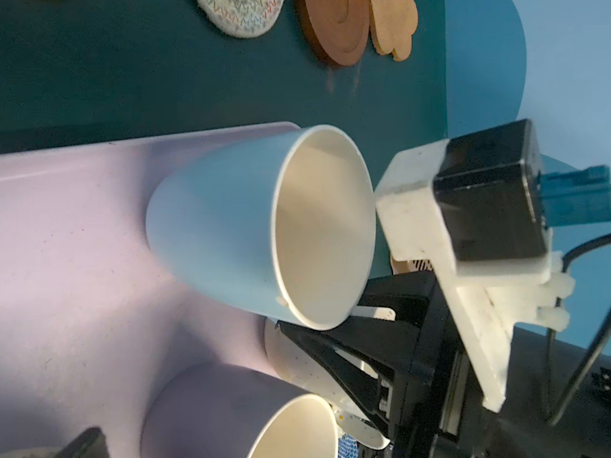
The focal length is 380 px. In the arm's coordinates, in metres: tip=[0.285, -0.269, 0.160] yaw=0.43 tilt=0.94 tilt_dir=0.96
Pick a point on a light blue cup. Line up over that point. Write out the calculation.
Light blue cup: at (225, 225)
Spot straight below the gripper: (65, 324)
Error right in the image ≈ 0.034 m
Error up in the image ≈ 0.046 m
Image right, in the arm's axes = (cos(yaw), sin(yaw)) = (cos(0.43), sin(0.43)) = (0.909, 0.417)
Image up, in the arm's axes = (-sin(yaw), cos(yaw)) = (-0.417, 0.909)
Move = error right * image right + error up * image up = 0.034 * (0.909, 0.417) + 0.046 * (-0.417, 0.909) = (0.012, 0.056) m
Target = tip + move = (0.285, -0.269) + (0.012, 0.056) = (0.297, -0.213) m
Distance to move = sqrt(0.012^2 + 0.056^2) = 0.057 m
Lined up before moving (within 0.02 m)? 0.057 >= 0.02, so no
